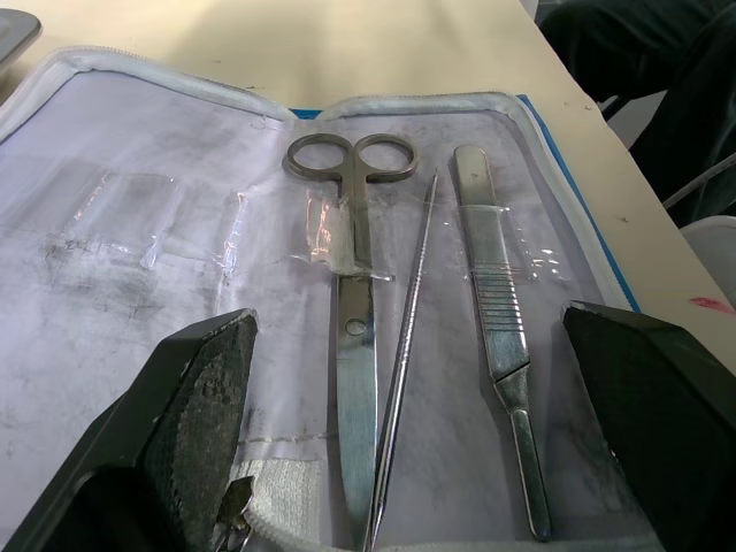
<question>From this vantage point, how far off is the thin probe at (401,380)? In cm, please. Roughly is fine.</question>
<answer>About 10 cm.</answer>
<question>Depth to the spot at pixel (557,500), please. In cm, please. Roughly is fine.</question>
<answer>About 8 cm.</answer>
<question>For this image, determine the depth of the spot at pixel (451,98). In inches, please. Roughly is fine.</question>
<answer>About 7 in.</answer>
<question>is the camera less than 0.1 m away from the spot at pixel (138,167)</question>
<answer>No.</answer>
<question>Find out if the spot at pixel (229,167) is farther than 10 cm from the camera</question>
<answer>Yes.</answer>
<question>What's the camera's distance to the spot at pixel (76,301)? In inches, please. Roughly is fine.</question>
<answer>About 4 in.</answer>
